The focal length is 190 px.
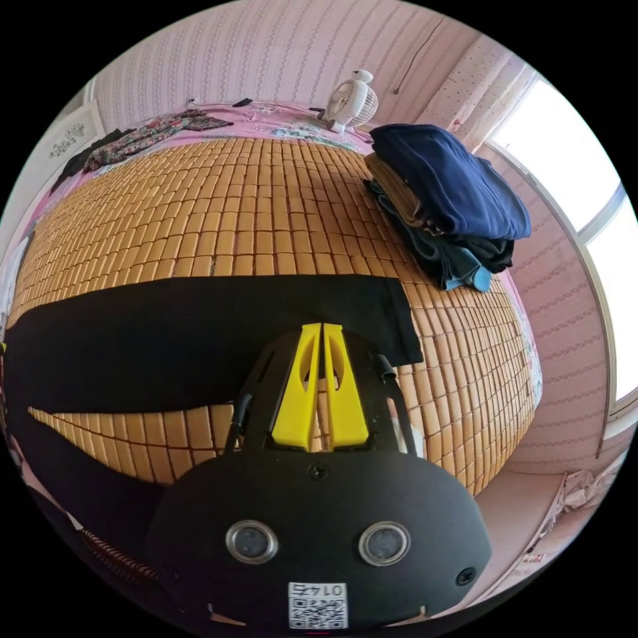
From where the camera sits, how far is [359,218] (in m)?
0.243

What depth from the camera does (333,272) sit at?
194 mm

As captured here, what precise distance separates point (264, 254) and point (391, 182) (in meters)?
0.213

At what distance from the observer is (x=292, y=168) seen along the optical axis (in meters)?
0.261

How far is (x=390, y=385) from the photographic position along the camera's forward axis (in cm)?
7.5

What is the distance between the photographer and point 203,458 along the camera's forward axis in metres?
0.105

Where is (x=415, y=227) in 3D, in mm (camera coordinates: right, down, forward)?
(136, -138, 227)

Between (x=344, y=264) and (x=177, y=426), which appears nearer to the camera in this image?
(x=177, y=426)

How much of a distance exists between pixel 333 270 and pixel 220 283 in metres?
0.117

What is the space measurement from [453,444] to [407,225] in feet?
0.968

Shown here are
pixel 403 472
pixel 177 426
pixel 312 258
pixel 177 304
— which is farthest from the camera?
pixel 312 258

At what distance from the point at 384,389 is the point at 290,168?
366 millimetres

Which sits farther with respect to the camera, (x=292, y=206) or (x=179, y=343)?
(x=292, y=206)

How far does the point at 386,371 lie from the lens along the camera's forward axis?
0.257 feet

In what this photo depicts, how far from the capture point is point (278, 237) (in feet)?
0.640

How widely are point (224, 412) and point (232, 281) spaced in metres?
0.116

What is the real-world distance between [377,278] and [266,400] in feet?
0.600

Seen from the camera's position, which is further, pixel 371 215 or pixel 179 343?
pixel 371 215

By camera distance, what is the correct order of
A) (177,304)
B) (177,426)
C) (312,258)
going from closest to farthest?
1. (177,426)
2. (177,304)
3. (312,258)

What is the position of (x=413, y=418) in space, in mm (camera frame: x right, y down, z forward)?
(94, 96, 160)

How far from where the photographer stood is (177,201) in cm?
18.2

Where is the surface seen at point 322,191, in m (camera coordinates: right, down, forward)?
(0.003, -0.210, 0.251)

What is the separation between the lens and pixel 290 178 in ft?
0.809
